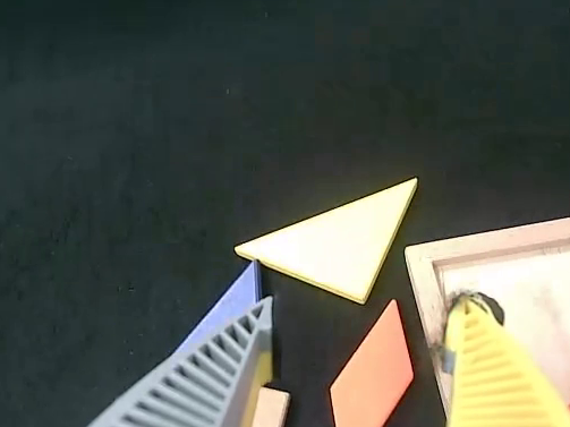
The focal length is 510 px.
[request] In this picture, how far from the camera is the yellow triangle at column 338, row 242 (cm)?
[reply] about 23.8 centimeters
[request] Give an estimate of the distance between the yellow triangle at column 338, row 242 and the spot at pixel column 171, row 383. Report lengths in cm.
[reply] about 15.1 centimeters
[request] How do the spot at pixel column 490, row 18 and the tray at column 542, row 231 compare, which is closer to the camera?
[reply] the tray at column 542, row 231
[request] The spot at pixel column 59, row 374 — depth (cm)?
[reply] about 24.2 centimeters
